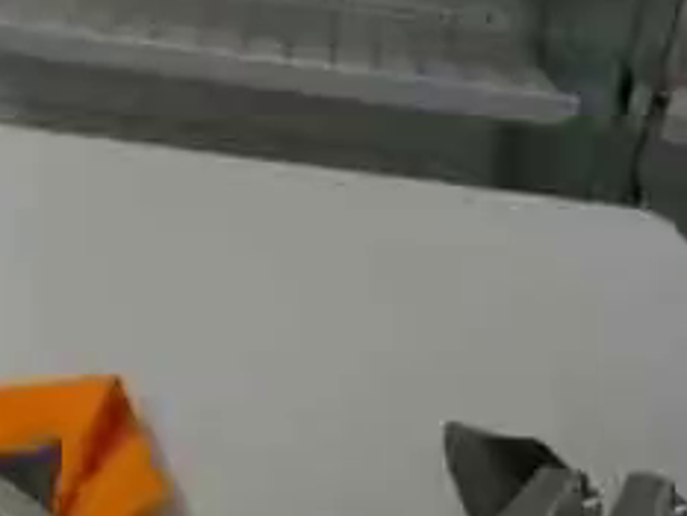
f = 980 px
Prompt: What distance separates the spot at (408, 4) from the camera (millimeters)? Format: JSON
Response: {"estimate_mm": 1542}

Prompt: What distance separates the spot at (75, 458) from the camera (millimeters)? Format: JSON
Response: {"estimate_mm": 347}

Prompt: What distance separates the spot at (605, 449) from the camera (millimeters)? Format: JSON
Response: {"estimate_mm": 427}

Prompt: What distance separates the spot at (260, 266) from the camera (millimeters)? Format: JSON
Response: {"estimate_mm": 531}

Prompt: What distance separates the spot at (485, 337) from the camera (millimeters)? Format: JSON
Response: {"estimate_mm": 502}

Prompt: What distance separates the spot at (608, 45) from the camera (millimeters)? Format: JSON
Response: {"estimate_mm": 1194}

